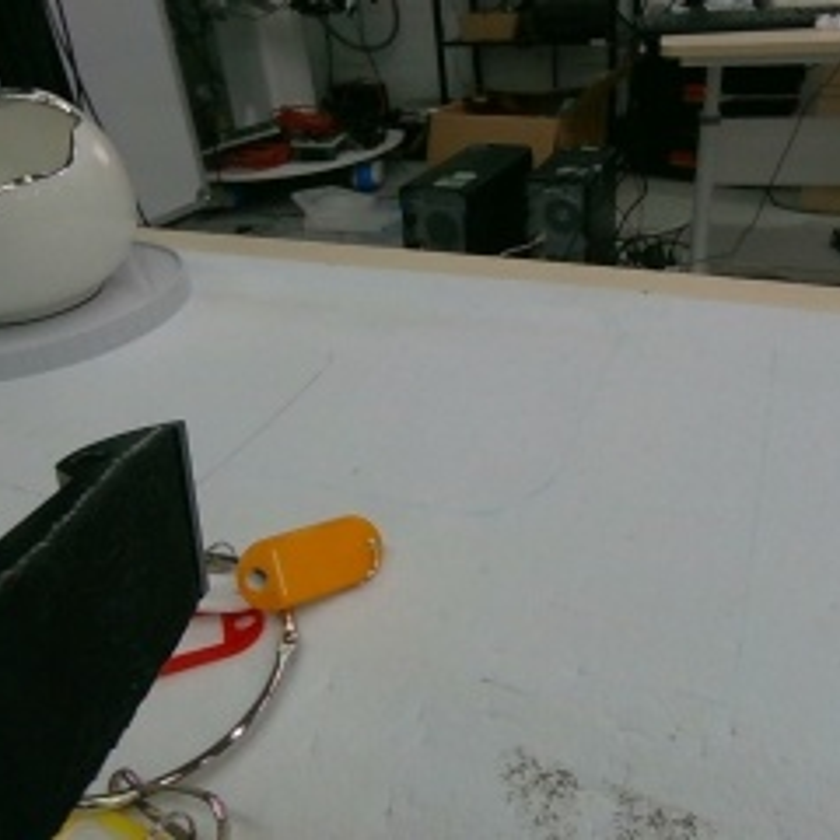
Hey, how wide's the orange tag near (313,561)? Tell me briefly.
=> Just about 0.02m.
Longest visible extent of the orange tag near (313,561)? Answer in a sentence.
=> It's about 0.04m long.
